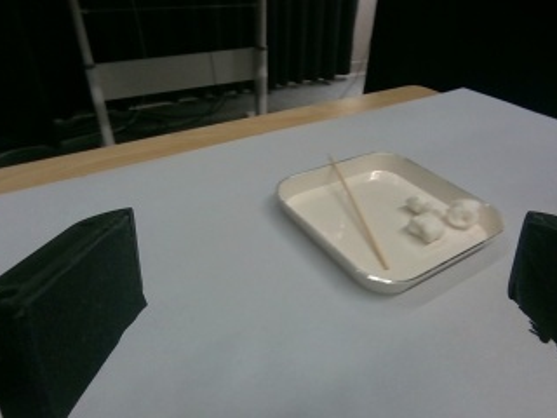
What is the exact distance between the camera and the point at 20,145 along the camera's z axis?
157.7 centimetres

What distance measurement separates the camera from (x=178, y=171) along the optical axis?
38.7cm

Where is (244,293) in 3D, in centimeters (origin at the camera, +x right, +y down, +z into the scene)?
(-2.3, 5.7, 25.7)

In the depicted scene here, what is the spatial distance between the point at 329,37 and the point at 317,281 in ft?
7.668

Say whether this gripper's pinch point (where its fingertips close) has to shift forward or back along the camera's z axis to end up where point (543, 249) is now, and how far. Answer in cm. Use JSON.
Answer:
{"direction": "back", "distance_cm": 4.0}

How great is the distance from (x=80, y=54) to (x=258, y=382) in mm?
1615

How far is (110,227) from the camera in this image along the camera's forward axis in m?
0.078

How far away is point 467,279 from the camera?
0.885ft

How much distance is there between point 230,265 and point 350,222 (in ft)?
0.361

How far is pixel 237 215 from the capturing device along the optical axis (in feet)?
1.079

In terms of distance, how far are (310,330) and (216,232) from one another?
4.61 inches

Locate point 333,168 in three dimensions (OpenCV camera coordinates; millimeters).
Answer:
(54, -40, 368)

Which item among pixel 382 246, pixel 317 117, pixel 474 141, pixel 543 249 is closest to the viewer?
pixel 543 249

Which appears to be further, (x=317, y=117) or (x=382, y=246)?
(x=317, y=117)

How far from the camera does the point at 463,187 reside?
0.372 metres

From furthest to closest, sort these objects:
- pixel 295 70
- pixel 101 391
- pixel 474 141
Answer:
pixel 295 70 > pixel 474 141 > pixel 101 391

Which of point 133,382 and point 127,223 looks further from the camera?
point 133,382

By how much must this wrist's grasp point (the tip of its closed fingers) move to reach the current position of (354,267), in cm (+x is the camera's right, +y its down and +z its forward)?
(3.8, 3.1, 13.9)

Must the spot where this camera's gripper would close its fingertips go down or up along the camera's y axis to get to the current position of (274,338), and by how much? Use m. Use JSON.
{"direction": "down", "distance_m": 0.071}

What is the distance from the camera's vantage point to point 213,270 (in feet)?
0.899

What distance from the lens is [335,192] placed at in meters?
0.357

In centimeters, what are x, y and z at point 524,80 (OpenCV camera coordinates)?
(63.0, -32.8, 94.3)

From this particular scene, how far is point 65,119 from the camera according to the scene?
1.774m

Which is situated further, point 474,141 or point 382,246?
point 474,141

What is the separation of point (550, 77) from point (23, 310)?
113.1 cm

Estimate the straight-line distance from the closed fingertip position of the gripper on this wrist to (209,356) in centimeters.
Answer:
14.1

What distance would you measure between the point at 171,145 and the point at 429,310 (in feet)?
1.177
